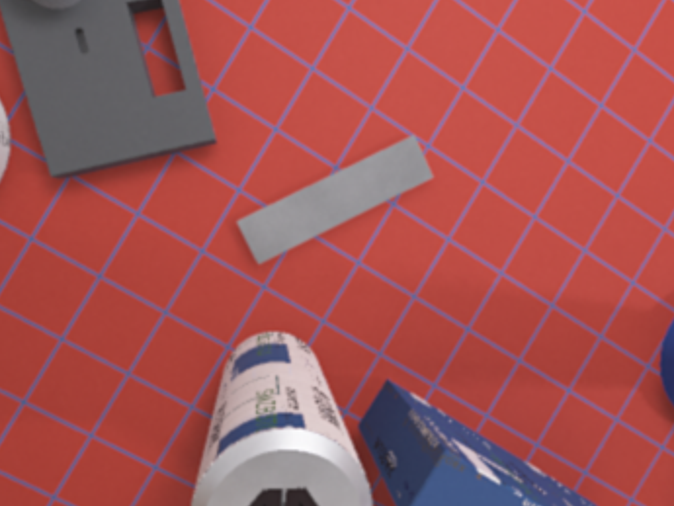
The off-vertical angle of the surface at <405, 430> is 0°.
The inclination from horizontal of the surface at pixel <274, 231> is 0°.
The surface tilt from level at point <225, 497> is 1°.
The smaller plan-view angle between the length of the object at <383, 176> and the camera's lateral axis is 26°.
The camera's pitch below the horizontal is 80°.
